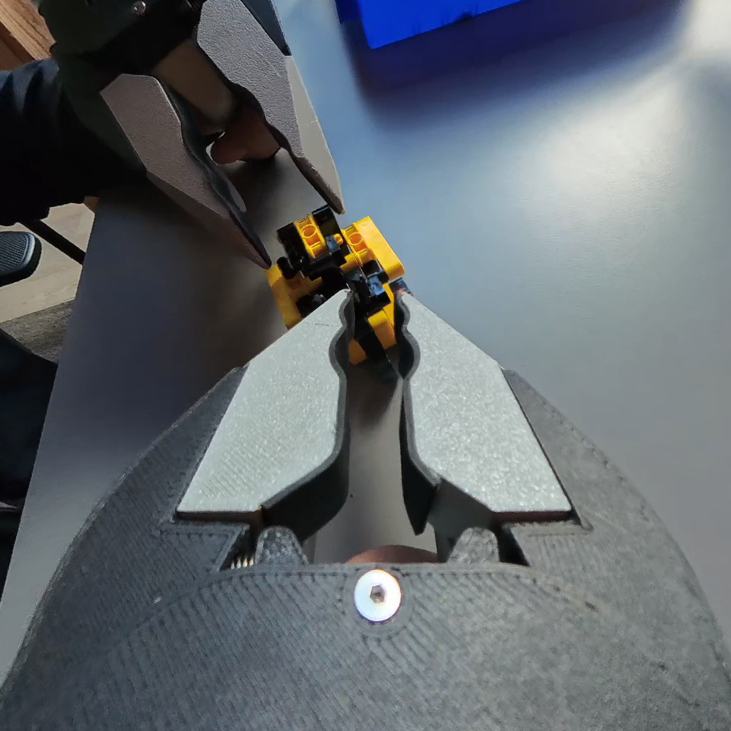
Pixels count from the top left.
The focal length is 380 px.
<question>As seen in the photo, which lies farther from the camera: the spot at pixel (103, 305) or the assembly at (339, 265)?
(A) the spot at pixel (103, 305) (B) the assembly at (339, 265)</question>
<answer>(A)</answer>
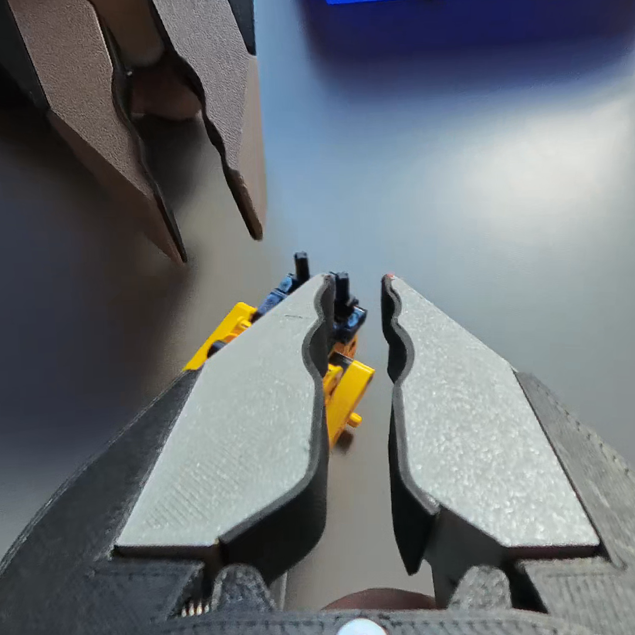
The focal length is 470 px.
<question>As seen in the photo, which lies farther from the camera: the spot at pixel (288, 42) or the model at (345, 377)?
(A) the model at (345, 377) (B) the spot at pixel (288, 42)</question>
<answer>(B)</answer>
